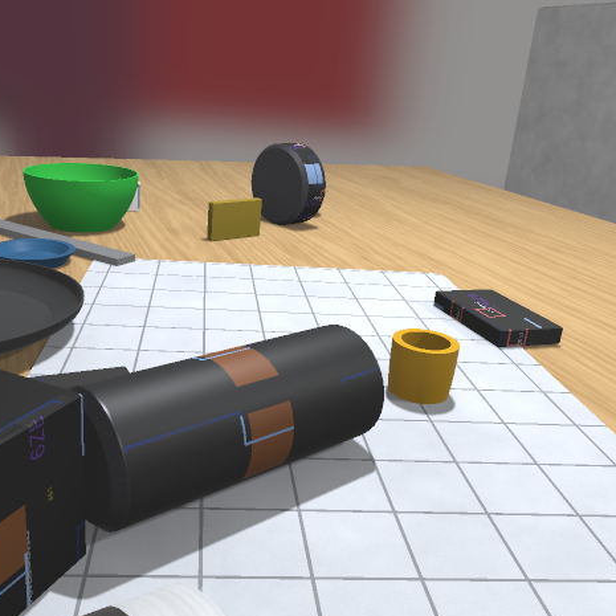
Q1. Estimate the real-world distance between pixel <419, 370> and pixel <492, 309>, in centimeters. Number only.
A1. 15.3

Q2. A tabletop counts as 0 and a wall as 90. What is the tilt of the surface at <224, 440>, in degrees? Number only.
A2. 73

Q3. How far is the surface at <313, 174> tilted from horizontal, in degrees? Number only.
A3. 67

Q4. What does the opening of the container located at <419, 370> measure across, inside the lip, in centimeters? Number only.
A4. 2.6

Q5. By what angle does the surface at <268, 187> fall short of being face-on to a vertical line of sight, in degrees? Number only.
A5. 90

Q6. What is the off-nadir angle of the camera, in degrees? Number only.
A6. 71

